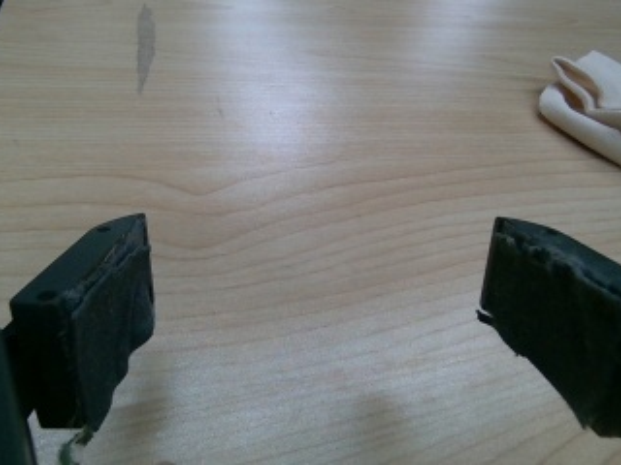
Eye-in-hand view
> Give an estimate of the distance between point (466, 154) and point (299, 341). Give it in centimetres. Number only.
12.8
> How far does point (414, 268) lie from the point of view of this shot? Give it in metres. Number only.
0.149
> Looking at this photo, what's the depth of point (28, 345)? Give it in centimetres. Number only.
6.1
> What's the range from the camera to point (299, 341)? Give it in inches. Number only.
4.8
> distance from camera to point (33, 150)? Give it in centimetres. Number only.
14.8
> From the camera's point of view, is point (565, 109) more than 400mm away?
No
